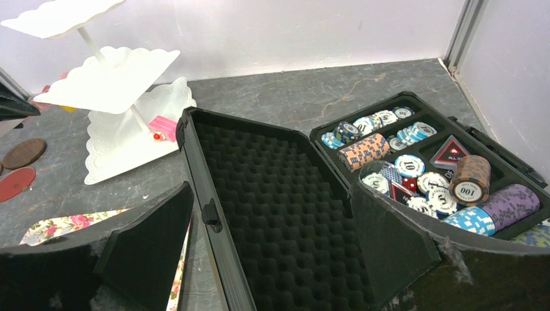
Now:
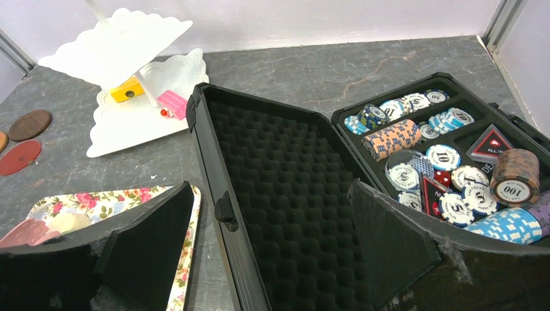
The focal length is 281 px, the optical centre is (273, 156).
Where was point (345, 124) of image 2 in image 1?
[322, 140]
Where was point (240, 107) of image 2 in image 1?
[225, 128]
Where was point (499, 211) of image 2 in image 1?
[458, 210]
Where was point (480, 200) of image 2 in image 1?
[442, 202]
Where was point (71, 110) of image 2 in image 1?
[65, 137]
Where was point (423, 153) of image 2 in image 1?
[392, 162]
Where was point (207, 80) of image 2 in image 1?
[194, 104]
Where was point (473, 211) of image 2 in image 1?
[437, 212]
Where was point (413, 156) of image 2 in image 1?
[383, 166]
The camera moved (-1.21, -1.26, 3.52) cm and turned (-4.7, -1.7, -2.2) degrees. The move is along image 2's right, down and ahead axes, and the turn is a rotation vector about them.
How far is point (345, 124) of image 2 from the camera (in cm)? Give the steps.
Same point in image 1: (322, 140)
Lens distortion: small
Without the rotation = (322, 140) rotated by (4.7, 1.7, 2.2) degrees = (332, 119)
Parallax in x = 332 − 345 = -13 px
Pixels from centre = 332 − 273 = 59 px
Depth = (focal length × move right − pixels from centre × move ahead) / parallax = (281 × (-1.21) − 59 × 3.52) / (-13) = (-340.01 − 207.68) / (-13) = -547.69 / (-13) = 42.1 cm
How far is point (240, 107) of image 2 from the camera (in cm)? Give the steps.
Same point in image 1: (225, 128)
Lens distortion: small
Without the rotation = (225, 128) rotated by (4.7, 1.7, 2.2) degrees = (235, 103)
Parallax in x = 235 − 240 = -5 px, too small to triangulate
Depth by eye ≈ 34.8 cm
